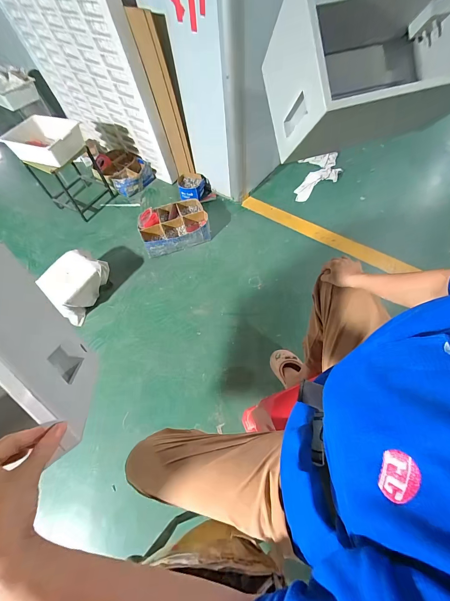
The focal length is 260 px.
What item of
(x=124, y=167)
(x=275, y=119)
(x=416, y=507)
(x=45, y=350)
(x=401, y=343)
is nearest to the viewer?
(x=416, y=507)

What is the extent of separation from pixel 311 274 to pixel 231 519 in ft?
3.377

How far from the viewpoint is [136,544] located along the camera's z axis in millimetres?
849

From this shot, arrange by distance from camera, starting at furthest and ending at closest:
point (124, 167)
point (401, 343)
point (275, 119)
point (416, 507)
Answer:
point (124, 167) > point (275, 119) > point (401, 343) > point (416, 507)

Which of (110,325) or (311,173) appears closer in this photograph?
(110,325)

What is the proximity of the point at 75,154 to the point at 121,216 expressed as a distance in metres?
0.379

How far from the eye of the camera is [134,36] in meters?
1.189

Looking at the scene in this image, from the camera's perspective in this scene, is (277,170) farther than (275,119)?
Yes

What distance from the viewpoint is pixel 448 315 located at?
0.237m

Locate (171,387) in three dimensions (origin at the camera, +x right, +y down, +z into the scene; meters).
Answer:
(-0.222, 0.359, 1.069)

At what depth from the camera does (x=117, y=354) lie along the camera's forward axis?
1.153 meters

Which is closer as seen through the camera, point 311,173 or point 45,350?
point 45,350

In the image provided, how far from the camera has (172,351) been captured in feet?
3.762

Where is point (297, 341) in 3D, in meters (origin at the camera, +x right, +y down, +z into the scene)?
(0.313, 0.179, 1.125)

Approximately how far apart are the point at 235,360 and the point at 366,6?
1120 millimetres

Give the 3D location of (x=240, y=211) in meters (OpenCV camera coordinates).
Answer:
(0.093, -0.528, 1.533)

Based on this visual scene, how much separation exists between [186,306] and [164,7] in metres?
1.265

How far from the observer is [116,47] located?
3.819 feet

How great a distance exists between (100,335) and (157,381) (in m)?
0.362

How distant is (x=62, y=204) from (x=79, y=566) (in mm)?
1795

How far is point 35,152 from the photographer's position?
1.251m

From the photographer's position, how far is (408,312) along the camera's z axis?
0.295 metres

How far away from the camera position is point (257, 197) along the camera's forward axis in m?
1.557
